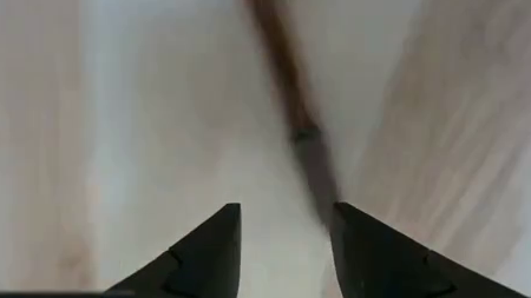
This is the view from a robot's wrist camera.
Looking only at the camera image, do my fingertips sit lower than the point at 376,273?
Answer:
Nope.
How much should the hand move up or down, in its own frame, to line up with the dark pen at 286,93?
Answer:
Up: 1.3 in.
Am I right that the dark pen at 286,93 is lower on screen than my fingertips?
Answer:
Nope.
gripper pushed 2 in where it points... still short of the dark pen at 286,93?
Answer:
Nope.
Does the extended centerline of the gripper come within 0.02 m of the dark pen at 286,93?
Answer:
Nope.
